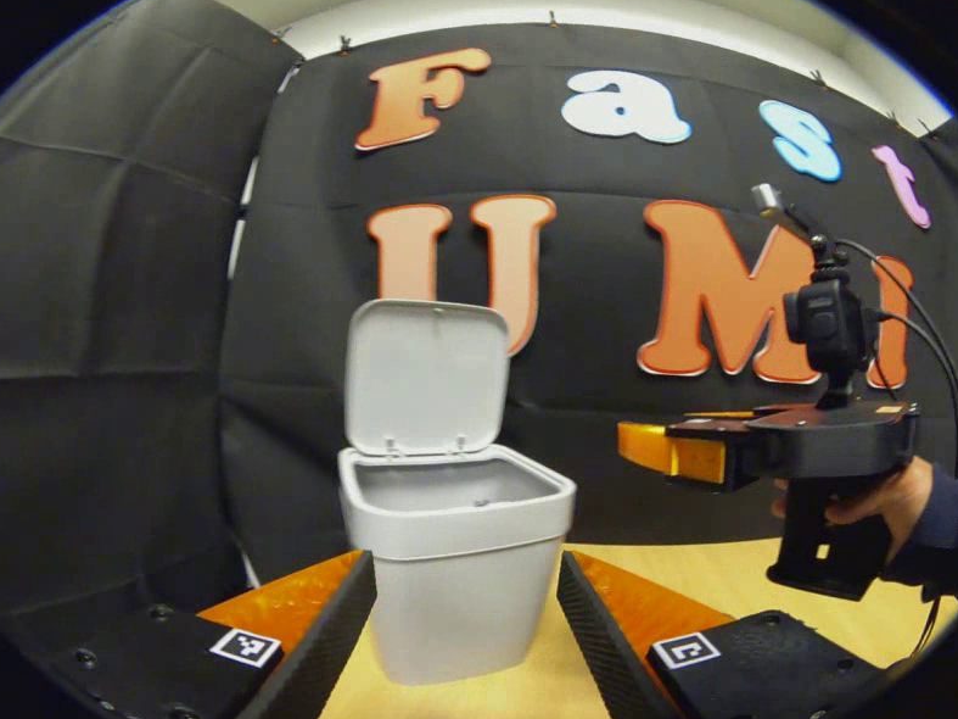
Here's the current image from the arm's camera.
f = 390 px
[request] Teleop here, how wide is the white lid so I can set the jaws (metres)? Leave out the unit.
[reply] 0.214
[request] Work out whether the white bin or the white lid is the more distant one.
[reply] white lid
